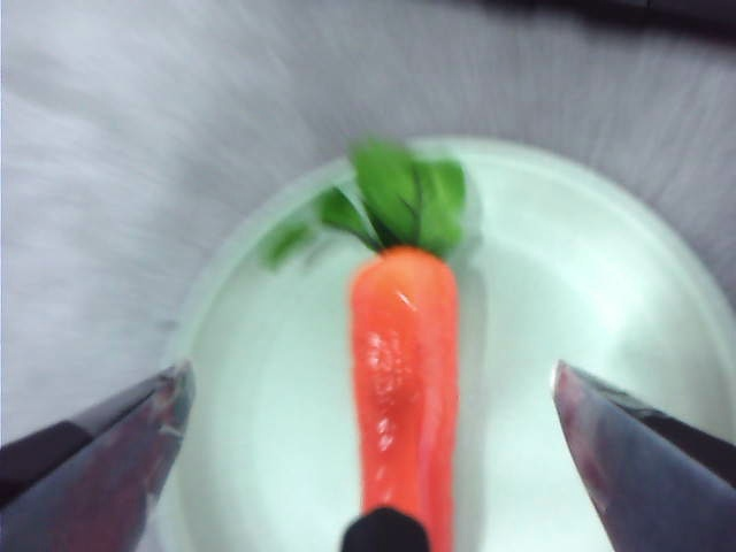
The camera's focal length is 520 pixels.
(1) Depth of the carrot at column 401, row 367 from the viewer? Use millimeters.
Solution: 168 millimeters
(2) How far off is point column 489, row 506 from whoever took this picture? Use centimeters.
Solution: 17.9 centimeters
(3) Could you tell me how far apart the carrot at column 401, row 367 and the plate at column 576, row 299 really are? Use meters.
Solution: 0.071 meters
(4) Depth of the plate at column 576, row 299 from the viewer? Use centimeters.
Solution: 18.9 centimeters
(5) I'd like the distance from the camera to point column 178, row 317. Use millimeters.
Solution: 242 millimeters
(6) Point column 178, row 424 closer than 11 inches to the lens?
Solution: yes
